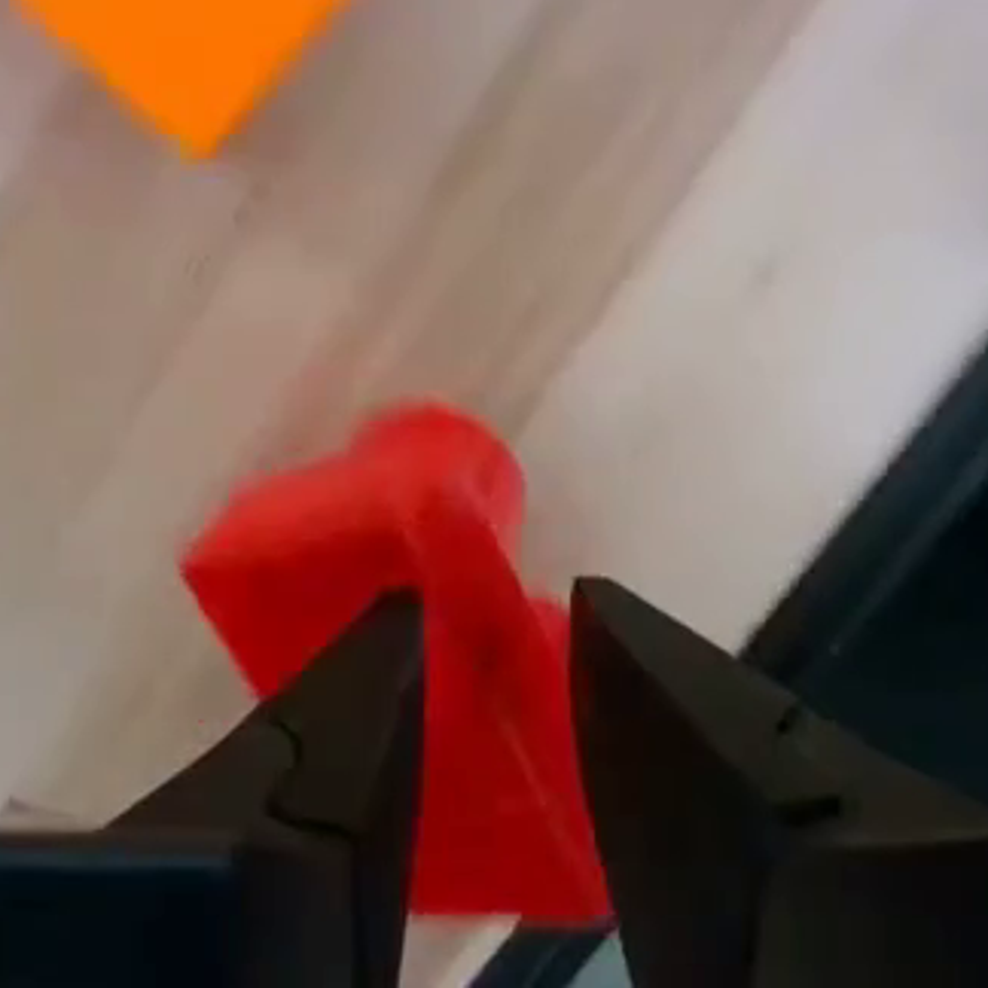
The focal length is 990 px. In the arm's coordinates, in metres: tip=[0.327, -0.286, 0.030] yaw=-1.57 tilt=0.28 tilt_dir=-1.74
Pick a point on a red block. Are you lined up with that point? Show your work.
Red block: pixel (480, 654)
Spot straight below the gripper: (499, 621)
Offset right in the picture ≈ -0.002 m
Offset up in the picture ≈ -0.002 m
Picture right, in the arm's axes = (cos(yaw), sin(yaw)) = (cos(-1.57), sin(-1.57)) = (0.001, -1.000)
Picture up, in the arm's axes = (-sin(yaw), cos(yaw)) = (1.000, 0.001)
Move = offset right × picture right + offset up × picture up = -0.002 × (0.001, -1.000) + (-0.002) × (1.000, 0.001) = (-0.002, 0.002) m
Target = tip + move = (0.327, -0.286) + (-0.002, 0.002) = (0.325, -0.284) m
Length of the move = √((-0.002)² + 0.002²) = 0.003 m
Lined up (within 0.02 m)? 0.003 < 0.02, so yes
